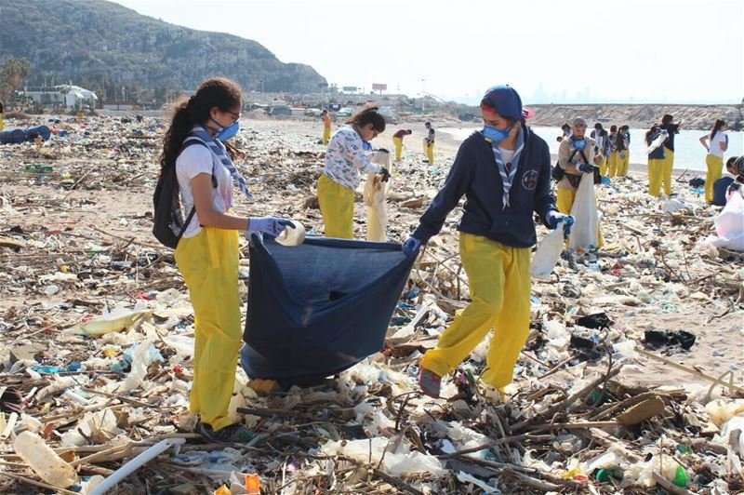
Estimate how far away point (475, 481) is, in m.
3.123
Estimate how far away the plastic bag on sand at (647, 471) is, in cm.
314.8
